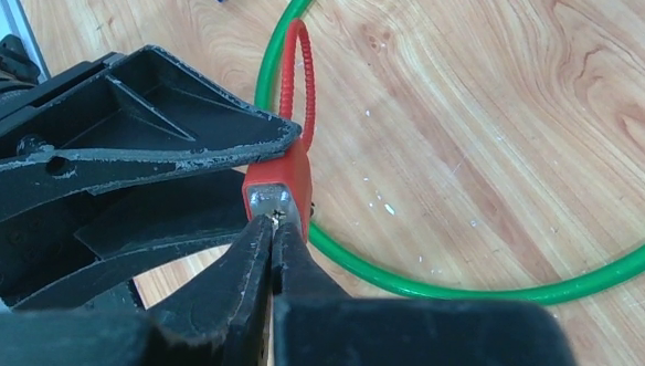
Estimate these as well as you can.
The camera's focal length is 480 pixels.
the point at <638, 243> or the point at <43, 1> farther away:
The point at <43, 1>
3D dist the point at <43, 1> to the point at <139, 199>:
40.7cm
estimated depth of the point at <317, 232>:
33.3cm
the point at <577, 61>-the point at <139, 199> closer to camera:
The point at <139, 199>
